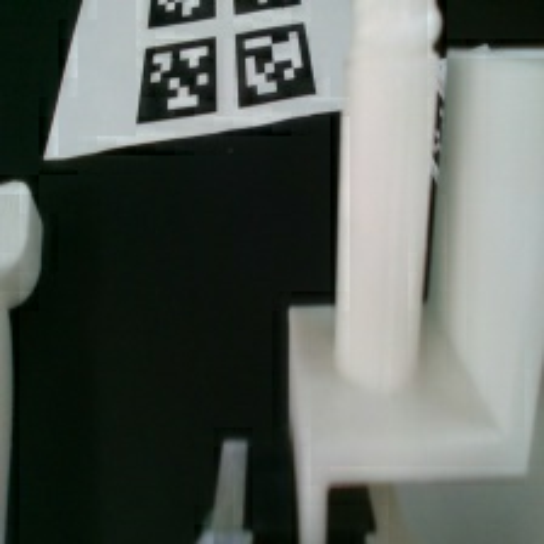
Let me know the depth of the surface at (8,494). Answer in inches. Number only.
5.7

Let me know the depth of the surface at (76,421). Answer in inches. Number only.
6.2

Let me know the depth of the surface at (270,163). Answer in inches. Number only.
8.3

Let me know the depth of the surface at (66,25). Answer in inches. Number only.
10.9

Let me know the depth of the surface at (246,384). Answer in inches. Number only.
6.3

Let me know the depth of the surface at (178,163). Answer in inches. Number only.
8.4

